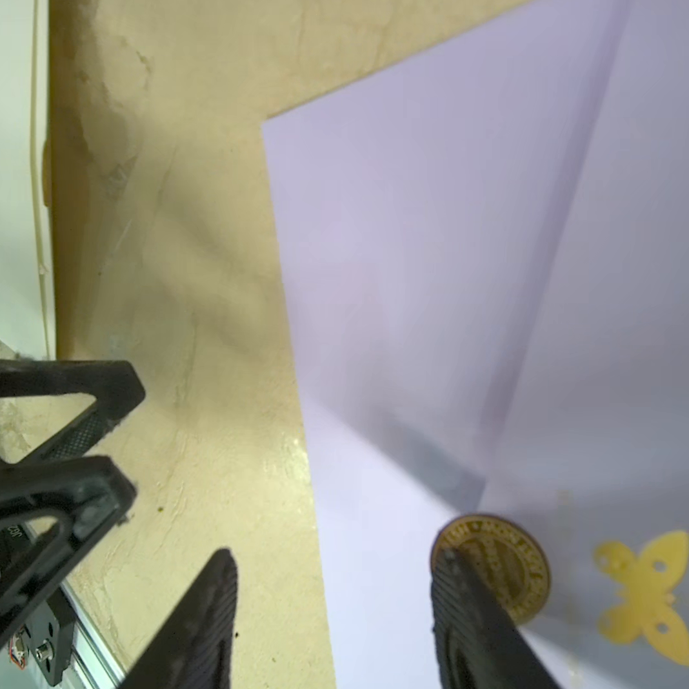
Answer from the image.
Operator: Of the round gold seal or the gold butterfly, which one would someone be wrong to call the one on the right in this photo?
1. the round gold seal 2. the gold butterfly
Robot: 1
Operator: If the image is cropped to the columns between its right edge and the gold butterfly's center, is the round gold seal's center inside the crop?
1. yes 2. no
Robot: 2
